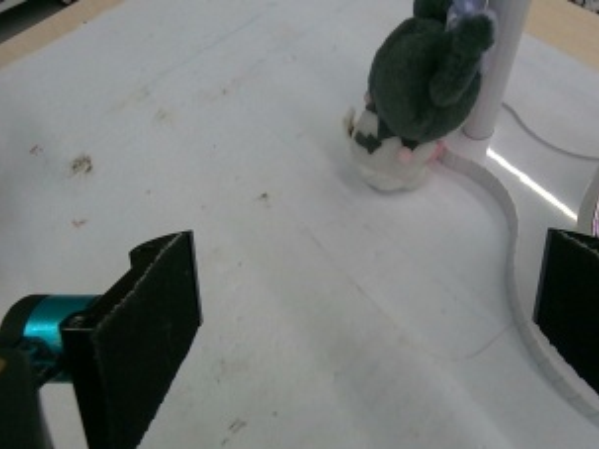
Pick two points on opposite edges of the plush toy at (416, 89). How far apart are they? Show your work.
Actual span ≈ 5.4 cm
Edges: (371, 69), (468, 114)
Span in the image = √((468 - 371)² + (114 - 69)²) = 107 px
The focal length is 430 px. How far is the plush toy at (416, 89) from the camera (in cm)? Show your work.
Distance from the camera = focal length × actual span / span in the image = 430 × 5.4 / 107 = 21.7 cm
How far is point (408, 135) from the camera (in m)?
0.230
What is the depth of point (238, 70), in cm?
36.0
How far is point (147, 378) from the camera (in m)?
0.077
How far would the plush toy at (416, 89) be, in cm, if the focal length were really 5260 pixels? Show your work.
Distance from the camera = focal length × actual span / span in the image = 5260 × 5.4 / 107 = 265.5 cm
